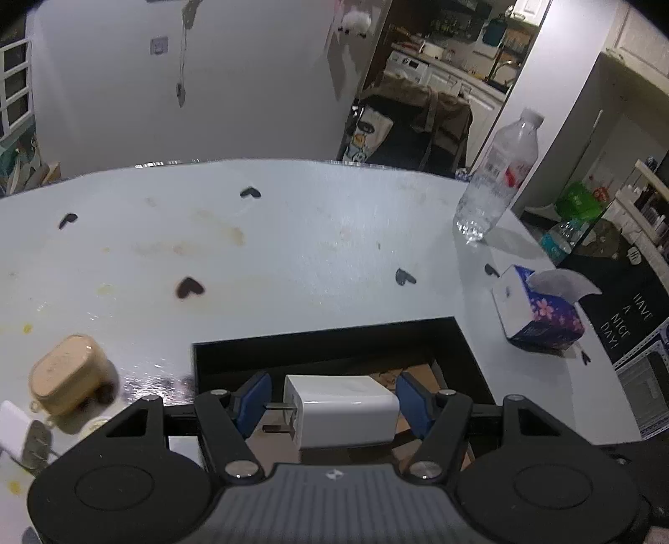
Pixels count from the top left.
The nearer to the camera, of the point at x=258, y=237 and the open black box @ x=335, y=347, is the open black box @ x=335, y=347.
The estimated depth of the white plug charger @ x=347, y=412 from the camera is 5.0 in.
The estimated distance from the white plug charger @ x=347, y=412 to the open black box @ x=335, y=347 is 3.9 in.
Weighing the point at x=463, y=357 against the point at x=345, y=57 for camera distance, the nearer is the point at x=463, y=357.
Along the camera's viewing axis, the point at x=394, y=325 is 8.8 in out.
